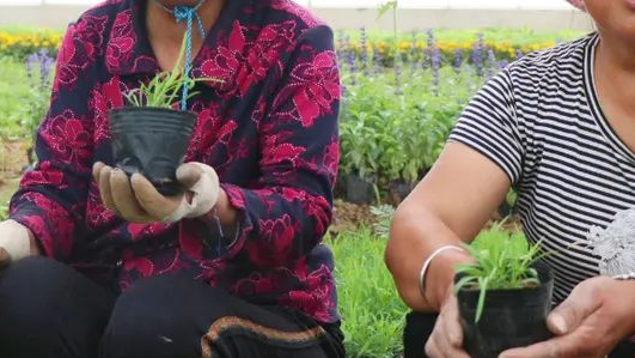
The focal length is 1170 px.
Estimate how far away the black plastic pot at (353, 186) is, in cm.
455.9
